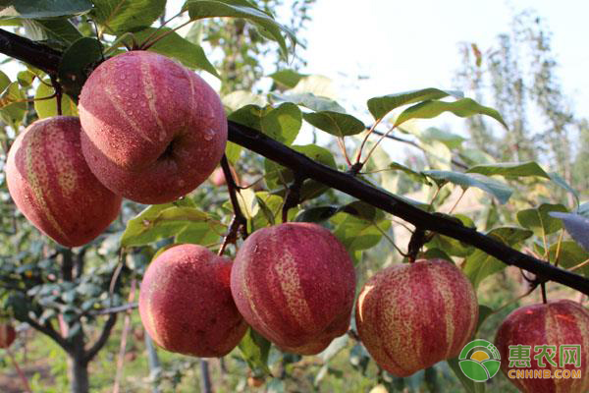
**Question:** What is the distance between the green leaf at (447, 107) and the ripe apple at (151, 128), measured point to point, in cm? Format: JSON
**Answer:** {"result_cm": 22.2}

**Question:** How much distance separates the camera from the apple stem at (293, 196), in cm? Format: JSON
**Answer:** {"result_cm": 56.9}

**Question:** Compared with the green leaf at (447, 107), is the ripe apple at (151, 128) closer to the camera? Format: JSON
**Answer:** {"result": true}

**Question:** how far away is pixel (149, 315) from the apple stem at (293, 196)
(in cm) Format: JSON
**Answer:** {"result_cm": 12.5}

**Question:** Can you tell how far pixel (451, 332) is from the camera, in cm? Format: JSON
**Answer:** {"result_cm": 55.2}

